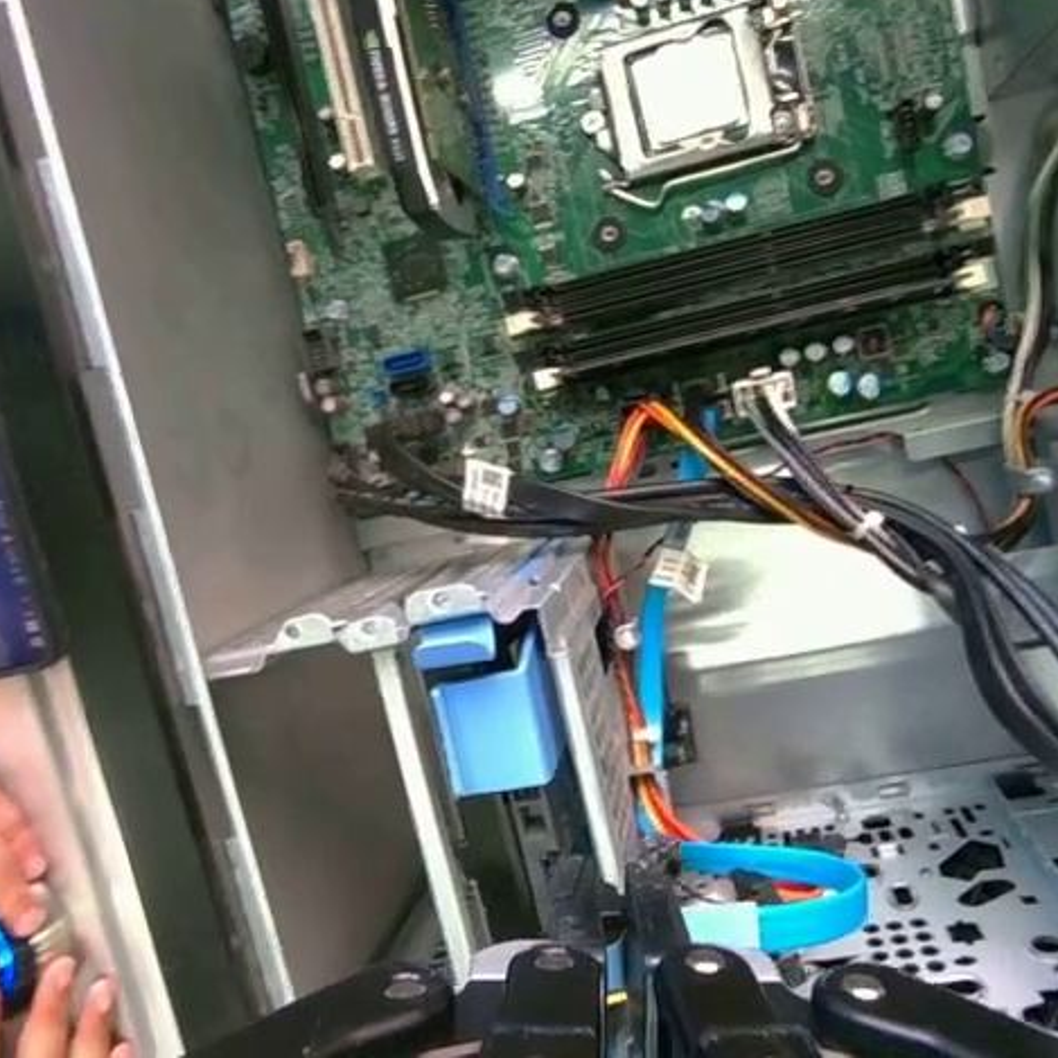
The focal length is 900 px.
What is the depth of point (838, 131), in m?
0.30
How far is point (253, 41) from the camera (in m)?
0.32
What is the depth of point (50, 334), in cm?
18.4
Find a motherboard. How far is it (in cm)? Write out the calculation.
Position in the image: (571, 199)
Endpoints: (280, 226), (989, 226)
Span in the image = 989 - 280 = 709 px
True span ≈ 24.7 cm
Depth = focal length · true span / span in the image = 900 · 24.7 / 709 = 31.4 cm
